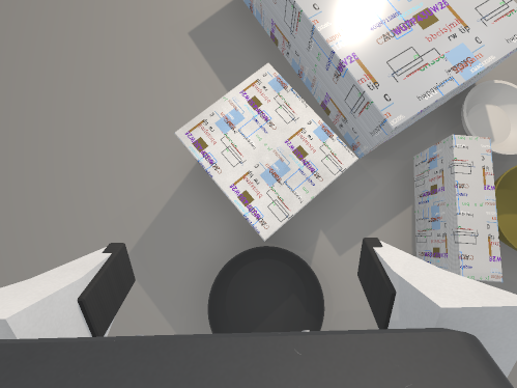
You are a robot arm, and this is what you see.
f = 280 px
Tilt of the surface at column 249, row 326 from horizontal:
0°
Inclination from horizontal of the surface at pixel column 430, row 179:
90°
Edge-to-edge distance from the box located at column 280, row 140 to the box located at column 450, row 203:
3.6 inches
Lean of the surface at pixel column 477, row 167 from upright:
90°
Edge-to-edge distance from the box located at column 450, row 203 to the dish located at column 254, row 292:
4.2 inches
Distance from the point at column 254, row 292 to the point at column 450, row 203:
7.9 inches
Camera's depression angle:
80°
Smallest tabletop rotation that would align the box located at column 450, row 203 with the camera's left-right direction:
85°
